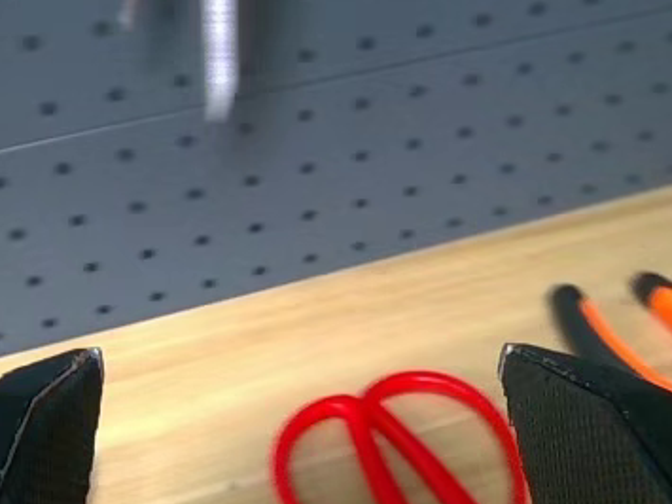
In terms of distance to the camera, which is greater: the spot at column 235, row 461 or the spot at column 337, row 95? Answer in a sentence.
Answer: From the camera's viewpoint, the farther of the spot at column 235, row 461 and the spot at column 337, row 95 is the spot at column 337, row 95.
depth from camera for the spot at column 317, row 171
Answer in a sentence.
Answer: The spot at column 317, row 171 has a depth from the camera of 36 centimeters.
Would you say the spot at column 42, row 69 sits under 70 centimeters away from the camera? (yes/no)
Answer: yes
